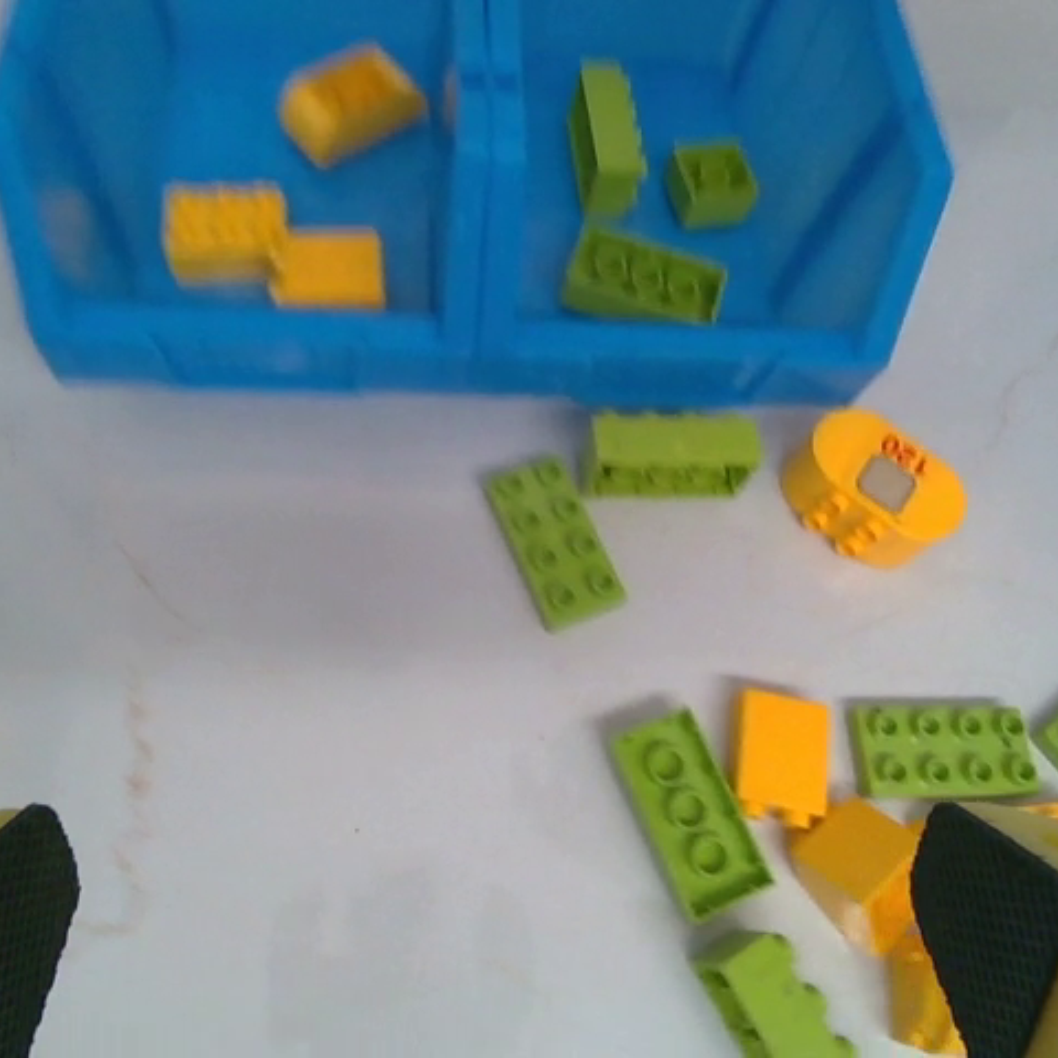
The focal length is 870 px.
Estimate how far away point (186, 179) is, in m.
0.39
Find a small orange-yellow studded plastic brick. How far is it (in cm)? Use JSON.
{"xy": [785, 732], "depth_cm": 30.1}
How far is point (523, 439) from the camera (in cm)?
35.4
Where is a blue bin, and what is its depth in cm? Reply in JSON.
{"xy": [117, 98], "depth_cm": 34.1}
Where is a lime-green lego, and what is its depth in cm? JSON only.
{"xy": [682, 799], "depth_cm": 29.5}
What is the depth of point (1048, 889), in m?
0.07
